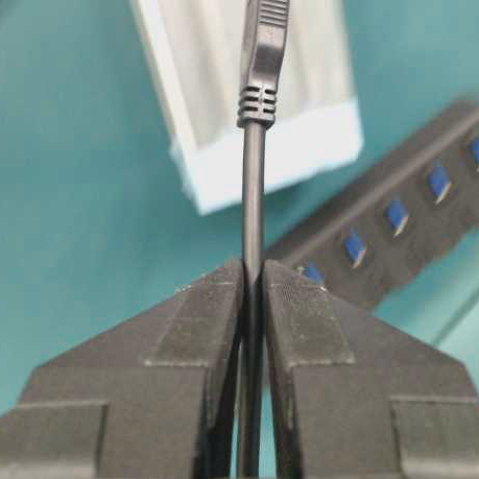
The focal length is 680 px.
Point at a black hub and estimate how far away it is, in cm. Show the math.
Location: (414, 209)
Endpoints: (369, 167), (439, 258)
Apparent size = √((439 - 369)² + (258 - 167)²) = 115 px
Physical size ≈ 4.7 cm
Depth = focal length · physical size / apparent size = 680 · 4.7 / 115 = 27.8 cm
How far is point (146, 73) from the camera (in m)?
0.24
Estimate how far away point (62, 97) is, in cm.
23.1
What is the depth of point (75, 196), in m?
0.24
